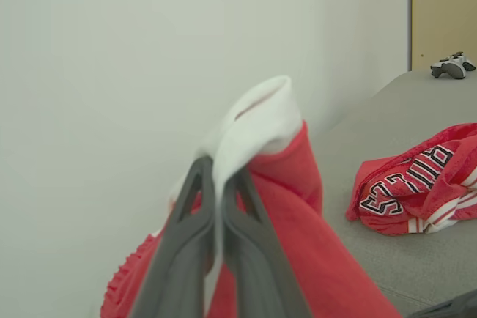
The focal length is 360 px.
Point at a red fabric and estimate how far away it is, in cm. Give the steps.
Position in the image: (415, 192)
Edge pixels: (420, 144), (439, 226)
Span in pixels = √((439 - 420)² + (226 - 144)²) = 84 px
Physical span ≈ 12.5 cm
Depth = focal length · physical span / span in pixels = 360 · 12.5 / 84 = 53.6 cm
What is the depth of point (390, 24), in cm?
176.9
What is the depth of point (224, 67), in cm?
93.8
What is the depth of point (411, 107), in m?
0.99
